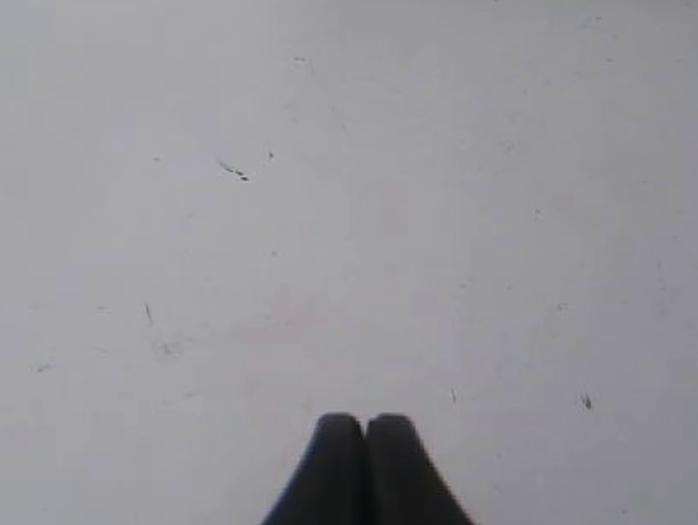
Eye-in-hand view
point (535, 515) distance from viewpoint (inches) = 9
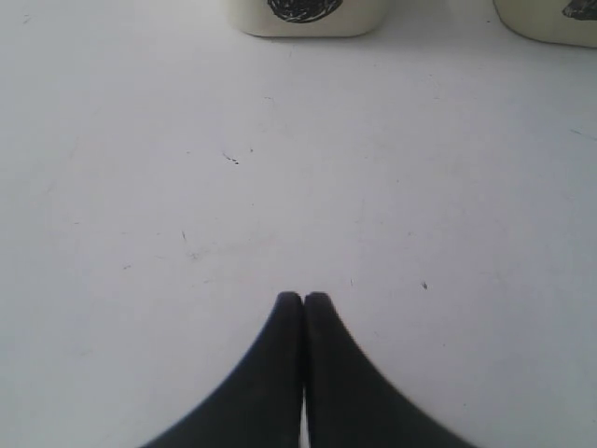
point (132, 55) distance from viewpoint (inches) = 15
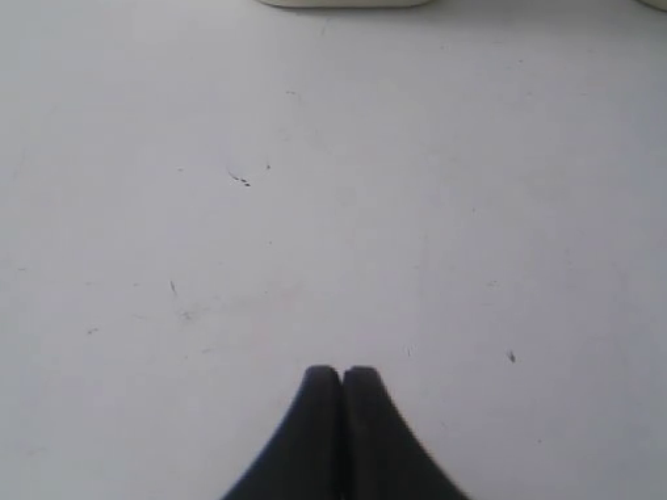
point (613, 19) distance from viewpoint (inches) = 18
